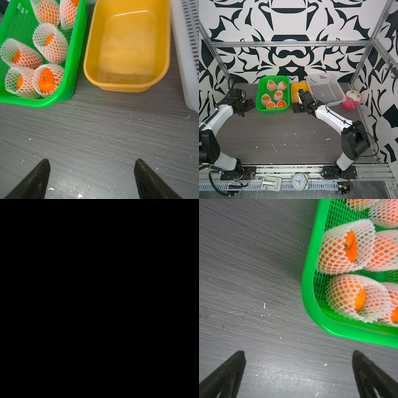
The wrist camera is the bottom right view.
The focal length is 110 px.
### Where do I need to move, side to side and up and down, to be pointing at the green basket at (308,277)? Roughly is fine.
Move the gripper 2 centimeters to the right and 5 centimeters up.

### how far till the fingertips are even with the green basket at (308,277)
Roughly is fine.
Something like 7 centimeters.

